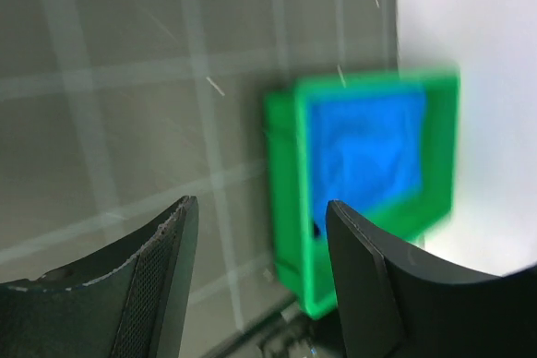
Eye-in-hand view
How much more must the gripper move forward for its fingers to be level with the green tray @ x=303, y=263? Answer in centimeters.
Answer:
7.9
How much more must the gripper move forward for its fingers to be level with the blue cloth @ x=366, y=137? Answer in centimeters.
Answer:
25.9
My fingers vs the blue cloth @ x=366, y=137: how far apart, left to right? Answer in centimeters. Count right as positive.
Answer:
+13.6
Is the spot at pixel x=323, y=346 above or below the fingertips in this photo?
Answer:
below
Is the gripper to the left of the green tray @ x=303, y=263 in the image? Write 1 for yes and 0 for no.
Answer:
1
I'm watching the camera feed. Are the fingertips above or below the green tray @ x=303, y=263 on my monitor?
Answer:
above
